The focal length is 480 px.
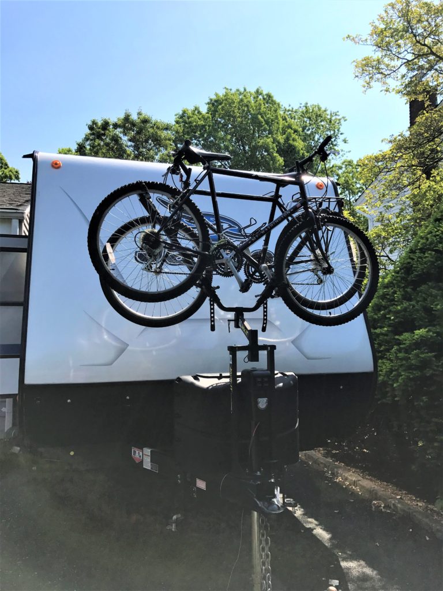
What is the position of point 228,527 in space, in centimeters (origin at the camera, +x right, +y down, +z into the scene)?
(6, 195, 403)

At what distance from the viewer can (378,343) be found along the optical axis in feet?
16.2

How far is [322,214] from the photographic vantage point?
304cm

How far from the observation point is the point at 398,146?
867 centimetres

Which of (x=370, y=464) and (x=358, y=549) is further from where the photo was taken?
(x=370, y=464)

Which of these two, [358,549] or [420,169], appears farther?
[420,169]

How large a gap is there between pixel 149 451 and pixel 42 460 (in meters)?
2.26

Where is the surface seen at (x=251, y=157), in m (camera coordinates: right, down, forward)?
(1.49, -6.92, 24.12)

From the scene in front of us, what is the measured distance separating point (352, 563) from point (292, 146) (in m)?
24.5

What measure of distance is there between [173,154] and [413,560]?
3.29 m

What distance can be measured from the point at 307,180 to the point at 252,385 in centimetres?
151

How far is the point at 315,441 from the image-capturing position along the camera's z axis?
3664 millimetres

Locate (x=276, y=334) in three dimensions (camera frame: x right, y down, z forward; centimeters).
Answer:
(42, 30, 371)

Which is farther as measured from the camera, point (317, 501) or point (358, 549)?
point (317, 501)

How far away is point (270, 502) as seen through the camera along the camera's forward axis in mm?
2734

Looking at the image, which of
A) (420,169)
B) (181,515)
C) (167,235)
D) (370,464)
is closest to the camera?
(167,235)

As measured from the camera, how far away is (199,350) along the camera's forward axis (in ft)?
11.6

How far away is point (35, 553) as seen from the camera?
3.64 meters

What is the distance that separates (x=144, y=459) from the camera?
3.43 meters

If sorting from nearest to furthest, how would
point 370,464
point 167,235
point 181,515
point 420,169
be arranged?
1. point 167,235
2. point 181,515
3. point 370,464
4. point 420,169

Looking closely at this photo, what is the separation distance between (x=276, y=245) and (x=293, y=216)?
301mm

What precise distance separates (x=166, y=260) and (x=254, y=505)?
59.3 inches

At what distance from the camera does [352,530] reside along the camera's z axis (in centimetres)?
391
